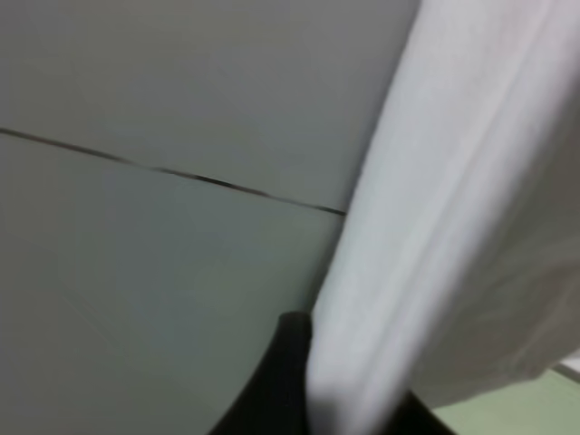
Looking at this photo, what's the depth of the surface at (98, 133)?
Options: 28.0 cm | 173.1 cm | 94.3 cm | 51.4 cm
51.4 cm
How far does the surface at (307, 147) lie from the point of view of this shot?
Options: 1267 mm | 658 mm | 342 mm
658 mm
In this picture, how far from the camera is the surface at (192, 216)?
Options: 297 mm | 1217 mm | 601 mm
601 mm
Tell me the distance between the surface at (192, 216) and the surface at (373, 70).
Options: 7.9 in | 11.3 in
11.3 in
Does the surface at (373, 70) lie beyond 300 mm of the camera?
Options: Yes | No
Yes
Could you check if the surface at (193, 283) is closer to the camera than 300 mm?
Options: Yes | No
No
